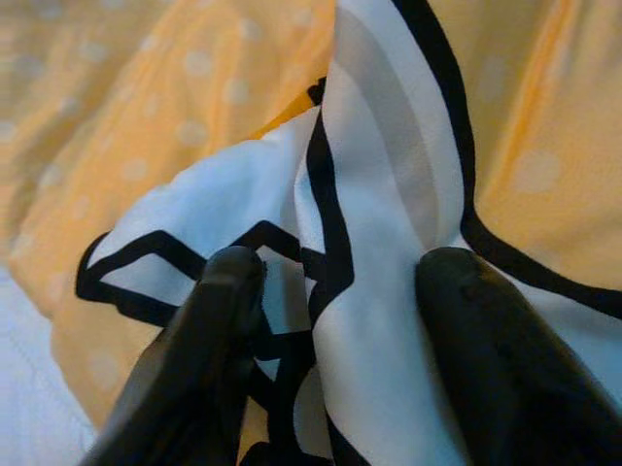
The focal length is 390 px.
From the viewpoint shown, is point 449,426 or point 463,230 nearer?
point 449,426

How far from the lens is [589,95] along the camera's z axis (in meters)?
0.107

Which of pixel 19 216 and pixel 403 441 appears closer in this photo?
pixel 403 441

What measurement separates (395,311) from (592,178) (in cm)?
6.5

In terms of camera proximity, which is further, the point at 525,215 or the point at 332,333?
the point at 525,215

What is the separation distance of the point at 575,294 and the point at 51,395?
186mm

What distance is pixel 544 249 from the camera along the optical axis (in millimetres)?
101

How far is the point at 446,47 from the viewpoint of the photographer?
0.086 m

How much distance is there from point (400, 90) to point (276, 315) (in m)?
0.063

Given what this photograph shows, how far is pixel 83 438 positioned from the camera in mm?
149

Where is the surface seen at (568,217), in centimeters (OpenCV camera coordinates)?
(6.6, -0.3, 10.0)

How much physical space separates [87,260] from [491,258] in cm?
11.1

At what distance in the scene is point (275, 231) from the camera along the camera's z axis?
0.363ft

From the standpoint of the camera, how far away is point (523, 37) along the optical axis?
0.110 metres

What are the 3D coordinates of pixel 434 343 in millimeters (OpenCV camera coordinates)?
(25, 22, 78)

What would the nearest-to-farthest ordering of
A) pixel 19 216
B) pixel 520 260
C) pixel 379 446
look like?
pixel 379 446 < pixel 520 260 < pixel 19 216

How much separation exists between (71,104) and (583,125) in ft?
0.610

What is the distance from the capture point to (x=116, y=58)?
0.175 meters

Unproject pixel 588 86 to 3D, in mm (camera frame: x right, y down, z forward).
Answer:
(76, -39, 107)

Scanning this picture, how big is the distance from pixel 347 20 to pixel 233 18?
0.107m

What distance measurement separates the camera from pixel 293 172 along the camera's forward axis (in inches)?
4.52

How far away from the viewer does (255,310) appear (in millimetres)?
89

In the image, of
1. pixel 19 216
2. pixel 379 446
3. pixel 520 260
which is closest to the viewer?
pixel 379 446
